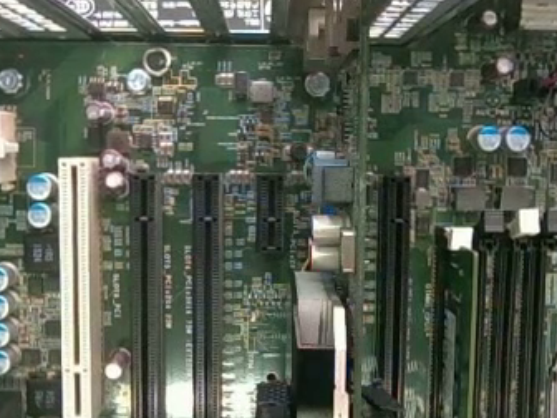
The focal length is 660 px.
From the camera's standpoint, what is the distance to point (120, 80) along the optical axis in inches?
8.44

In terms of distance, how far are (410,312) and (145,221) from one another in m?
0.094

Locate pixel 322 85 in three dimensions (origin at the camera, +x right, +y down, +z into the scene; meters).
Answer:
(0.015, -0.041, 0.215)

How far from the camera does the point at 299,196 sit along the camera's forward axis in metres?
0.218

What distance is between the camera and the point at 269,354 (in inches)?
8.74

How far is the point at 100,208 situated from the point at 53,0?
7.5 centimetres

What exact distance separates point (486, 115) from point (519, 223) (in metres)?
0.039

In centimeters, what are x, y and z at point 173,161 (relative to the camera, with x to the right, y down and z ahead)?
(-3.5, -1.6, 21.7)

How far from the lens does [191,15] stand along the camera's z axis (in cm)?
17.7

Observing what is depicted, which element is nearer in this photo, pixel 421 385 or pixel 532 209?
pixel 532 209

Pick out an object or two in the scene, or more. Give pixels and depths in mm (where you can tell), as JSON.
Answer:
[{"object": "motherboard", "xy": [213, 126], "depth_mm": 216}, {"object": "gpu", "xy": [320, 352]}]

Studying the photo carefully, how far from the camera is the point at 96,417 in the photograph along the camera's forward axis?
0.217m

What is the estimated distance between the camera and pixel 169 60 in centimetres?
21.4

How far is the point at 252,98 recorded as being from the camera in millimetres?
215

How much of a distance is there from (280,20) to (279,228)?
68 millimetres

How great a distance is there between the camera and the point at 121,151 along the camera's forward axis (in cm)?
21.5

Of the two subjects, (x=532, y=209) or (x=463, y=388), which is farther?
(x=463, y=388)
